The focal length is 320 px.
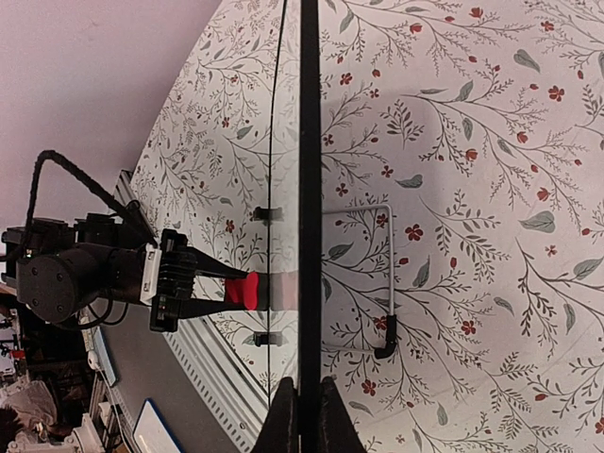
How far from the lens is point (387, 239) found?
0.312 meters

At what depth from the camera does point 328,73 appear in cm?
36.9

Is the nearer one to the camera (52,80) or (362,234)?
(362,234)

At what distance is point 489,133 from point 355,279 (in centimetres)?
19.9

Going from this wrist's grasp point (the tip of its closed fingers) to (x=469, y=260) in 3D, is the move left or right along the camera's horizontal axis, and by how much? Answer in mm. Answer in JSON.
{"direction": "right", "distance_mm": 148}

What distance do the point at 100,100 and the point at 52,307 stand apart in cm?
53.5

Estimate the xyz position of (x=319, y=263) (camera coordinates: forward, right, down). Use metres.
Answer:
(0.080, 0.004, 0.010)

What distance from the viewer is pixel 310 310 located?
0.259ft

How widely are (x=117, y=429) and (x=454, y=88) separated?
3.494 feet

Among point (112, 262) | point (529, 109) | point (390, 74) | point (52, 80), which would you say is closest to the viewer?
point (529, 109)

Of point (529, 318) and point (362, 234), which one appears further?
point (362, 234)

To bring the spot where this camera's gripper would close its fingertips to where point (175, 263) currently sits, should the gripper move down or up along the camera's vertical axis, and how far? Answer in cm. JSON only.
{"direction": "up", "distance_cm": 2.4}

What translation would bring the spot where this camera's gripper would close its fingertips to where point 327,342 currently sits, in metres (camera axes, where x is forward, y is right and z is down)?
(0.247, 0.024, 0.077)

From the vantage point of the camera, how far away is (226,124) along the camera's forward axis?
1.542 ft

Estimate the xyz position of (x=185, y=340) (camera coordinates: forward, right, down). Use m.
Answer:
(0.486, -0.196, 0.191)

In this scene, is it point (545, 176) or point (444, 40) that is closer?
point (545, 176)

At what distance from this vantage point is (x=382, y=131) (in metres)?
0.323

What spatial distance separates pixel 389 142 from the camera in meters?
0.318

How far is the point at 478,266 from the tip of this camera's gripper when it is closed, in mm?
228

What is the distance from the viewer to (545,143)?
22.7cm

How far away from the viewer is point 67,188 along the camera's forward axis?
2.079ft

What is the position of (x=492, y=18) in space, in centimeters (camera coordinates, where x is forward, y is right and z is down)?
(25.4, 20.1, -22.0)

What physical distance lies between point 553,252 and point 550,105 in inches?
5.33

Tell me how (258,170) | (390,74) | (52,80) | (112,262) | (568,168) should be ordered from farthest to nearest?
1. (52,80)
2. (258,170)
3. (390,74)
4. (112,262)
5. (568,168)

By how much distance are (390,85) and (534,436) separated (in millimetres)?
389

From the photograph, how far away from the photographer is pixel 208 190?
480 mm

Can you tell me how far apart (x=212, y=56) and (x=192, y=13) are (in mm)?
156
